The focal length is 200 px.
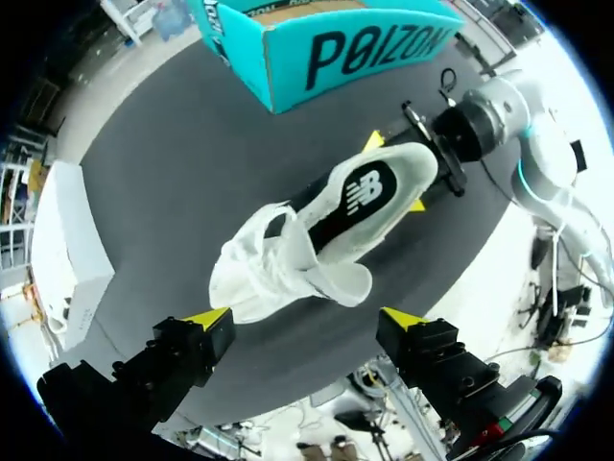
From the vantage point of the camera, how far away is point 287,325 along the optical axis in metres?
0.271

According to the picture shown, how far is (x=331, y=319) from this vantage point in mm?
276

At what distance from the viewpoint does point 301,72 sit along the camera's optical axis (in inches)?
7.05

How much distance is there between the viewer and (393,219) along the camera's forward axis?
7.85 inches

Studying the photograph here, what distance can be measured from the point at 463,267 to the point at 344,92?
1.205 feet

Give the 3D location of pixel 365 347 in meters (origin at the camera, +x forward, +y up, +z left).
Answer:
(0.284, -0.180, -0.093)

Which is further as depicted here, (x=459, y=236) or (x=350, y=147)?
(x=459, y=236)

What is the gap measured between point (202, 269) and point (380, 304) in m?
0.265

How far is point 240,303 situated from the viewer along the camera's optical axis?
21.1 cm

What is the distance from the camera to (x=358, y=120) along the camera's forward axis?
0.854 feet

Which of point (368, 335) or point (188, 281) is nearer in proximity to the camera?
point (188, 281)

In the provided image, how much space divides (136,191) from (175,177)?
87mm

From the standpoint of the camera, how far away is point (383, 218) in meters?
0.213

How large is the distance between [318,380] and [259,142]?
1.273ft

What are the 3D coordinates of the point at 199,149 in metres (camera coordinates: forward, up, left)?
(0.246, 0.126, 0.158)

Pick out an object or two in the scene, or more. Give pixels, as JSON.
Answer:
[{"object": "shoe", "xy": [317, 230]}]

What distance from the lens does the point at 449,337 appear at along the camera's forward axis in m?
0.065

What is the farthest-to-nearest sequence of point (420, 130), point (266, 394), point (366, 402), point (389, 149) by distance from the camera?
1. point (366, 402)
2. point (266, 394)
3. point (420, 130)
4. point (389, 149)
